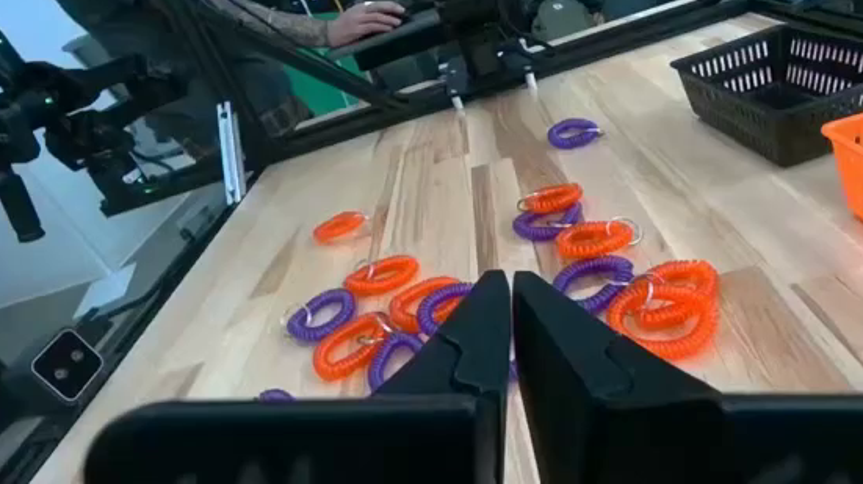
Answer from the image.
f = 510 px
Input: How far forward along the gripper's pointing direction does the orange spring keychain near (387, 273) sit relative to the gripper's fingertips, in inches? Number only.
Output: 10.6
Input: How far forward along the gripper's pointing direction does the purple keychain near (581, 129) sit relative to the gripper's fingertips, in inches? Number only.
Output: 16.9
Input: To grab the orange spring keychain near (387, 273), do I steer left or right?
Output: left
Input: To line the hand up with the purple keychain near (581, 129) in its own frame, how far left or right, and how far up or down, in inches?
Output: right: 4.4; down: 2.3
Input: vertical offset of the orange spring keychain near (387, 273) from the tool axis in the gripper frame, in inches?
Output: down: 5.6
